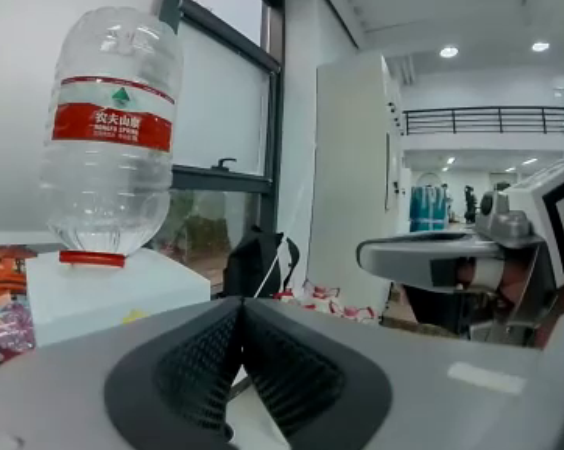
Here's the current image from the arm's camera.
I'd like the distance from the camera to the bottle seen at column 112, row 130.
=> ~0.257 metres
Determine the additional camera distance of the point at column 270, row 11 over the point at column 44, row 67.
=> ~0.966 metres
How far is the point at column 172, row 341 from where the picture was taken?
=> ~0.065 metres
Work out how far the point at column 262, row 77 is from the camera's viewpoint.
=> ~1.353 metres
